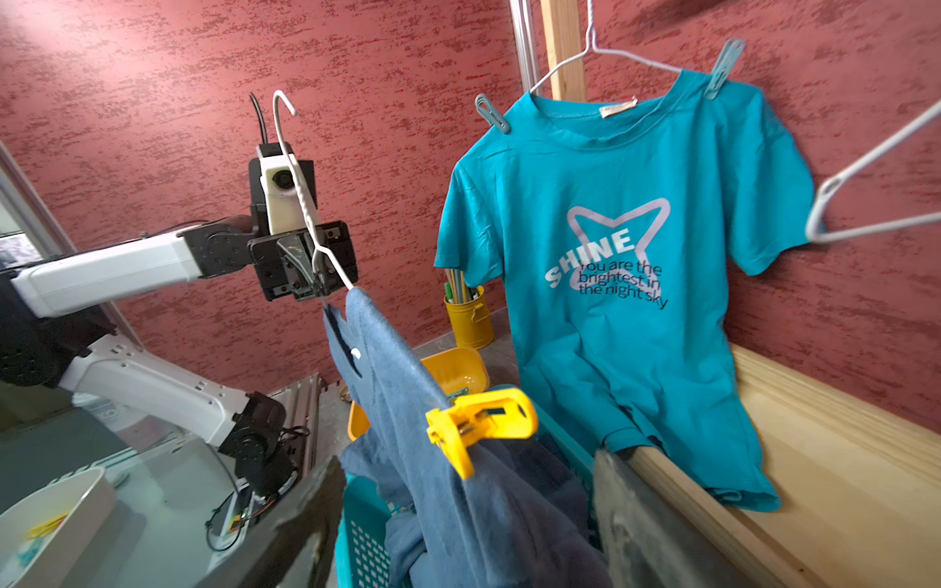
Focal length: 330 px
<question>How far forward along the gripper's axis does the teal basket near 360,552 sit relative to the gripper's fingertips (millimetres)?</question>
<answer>130</answer>
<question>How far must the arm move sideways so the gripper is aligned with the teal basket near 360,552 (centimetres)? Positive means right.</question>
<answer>-11.0</answer>
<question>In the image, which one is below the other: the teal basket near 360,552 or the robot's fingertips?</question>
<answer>the teal basket near 360,552</answer>
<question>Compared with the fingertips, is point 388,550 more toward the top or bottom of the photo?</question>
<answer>bottom</answer>
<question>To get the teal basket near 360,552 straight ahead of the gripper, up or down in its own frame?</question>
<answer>down</answer>
